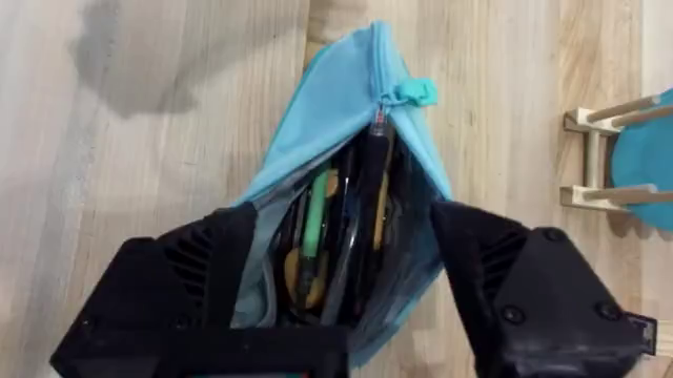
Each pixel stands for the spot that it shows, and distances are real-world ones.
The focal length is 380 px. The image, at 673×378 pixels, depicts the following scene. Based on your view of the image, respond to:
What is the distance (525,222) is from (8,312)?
1.249ft

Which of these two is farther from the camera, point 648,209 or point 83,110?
point 648,209

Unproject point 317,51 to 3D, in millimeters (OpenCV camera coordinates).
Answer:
(-19, -105, 305)

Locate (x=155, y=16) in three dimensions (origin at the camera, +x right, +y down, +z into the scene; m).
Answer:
(-0.138, -0.124, 0.285)

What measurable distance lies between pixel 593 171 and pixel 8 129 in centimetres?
44.8

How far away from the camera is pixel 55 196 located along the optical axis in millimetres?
260

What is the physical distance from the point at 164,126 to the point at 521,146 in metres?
0.287

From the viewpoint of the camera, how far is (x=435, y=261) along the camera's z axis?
201 millimetres

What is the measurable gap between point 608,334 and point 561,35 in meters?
0.319

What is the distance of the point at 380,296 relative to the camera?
21.6 centimetres

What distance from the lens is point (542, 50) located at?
1.131 ft

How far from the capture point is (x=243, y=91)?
0.291m

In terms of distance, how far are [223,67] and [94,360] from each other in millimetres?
222

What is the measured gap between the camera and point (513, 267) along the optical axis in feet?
0.465

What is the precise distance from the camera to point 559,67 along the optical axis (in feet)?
1.136

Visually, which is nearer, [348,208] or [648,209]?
[348,208]

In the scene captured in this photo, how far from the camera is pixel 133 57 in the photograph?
10.97 inches

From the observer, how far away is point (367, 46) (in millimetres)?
247

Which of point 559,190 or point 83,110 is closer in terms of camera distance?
point 83,110

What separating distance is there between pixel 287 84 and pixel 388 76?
0.099 meters

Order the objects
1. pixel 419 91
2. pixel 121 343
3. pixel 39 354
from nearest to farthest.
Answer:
pixel 121 343 < pixel 419 91 < pixel 39 354

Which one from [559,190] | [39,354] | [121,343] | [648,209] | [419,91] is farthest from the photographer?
[559,190]

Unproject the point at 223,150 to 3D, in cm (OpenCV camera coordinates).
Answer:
(-8.7, -2.4, 28.4)
